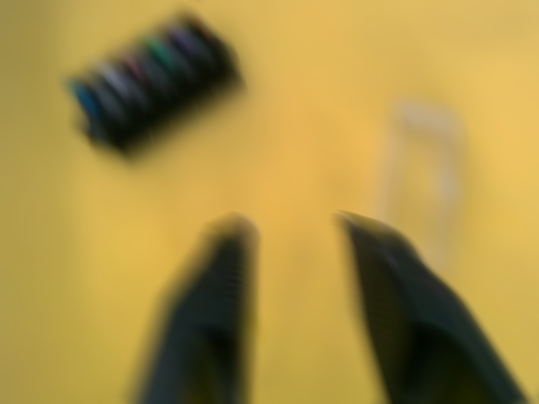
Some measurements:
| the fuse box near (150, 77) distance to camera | 18.5 centimetres. |
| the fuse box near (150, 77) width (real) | 4.8 centimetres. |
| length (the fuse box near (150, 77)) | 10.0 centimetres. |
